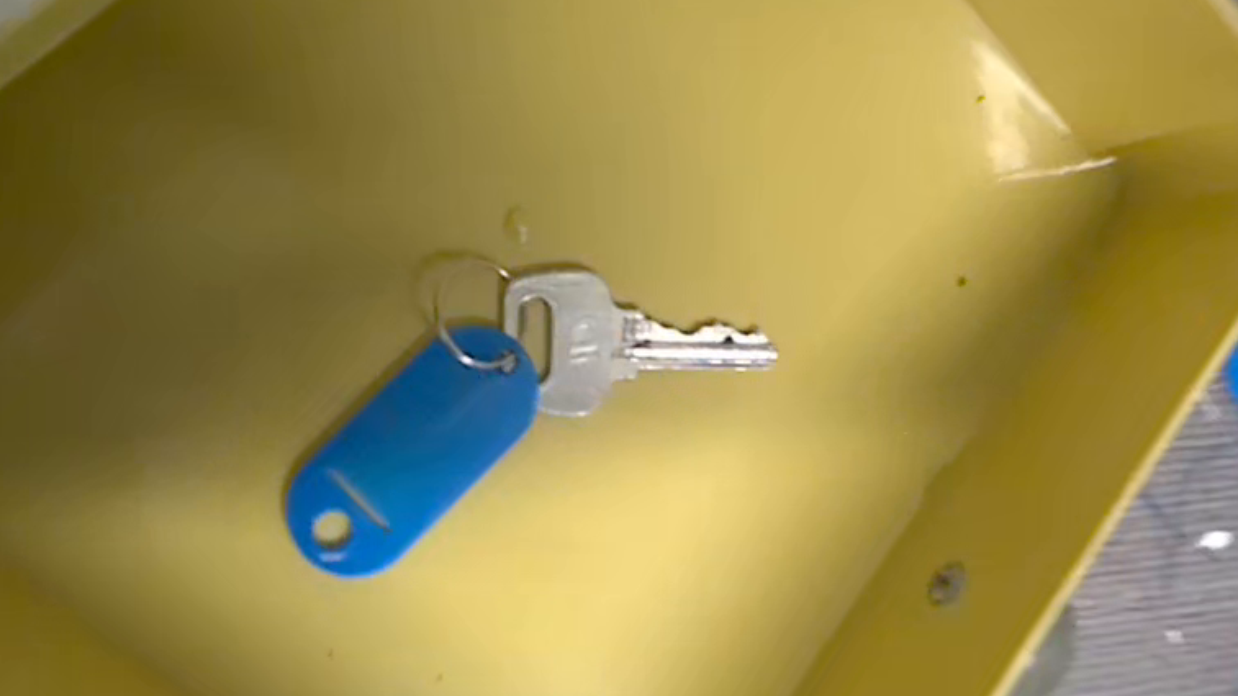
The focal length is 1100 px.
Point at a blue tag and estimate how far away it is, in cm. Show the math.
Pixel: (442, 420)
Endpoints: (306, 554), (519, 346)
Apparent size = √((519 - 306)² + (554 - 346)²) = 298 px
Actual size ≈ 4.9 cm
Depth = focal length × actual size / apparent size = 1100 × 4.9 / 298 = 18.1 cm
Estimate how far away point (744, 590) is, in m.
0.214
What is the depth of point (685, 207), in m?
0.209
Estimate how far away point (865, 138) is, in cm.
22.2
